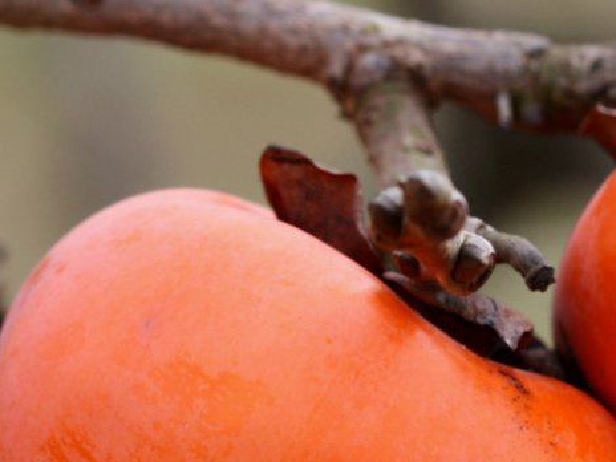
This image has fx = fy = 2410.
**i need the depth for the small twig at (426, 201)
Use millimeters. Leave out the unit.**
232

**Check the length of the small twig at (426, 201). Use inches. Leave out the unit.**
0.9

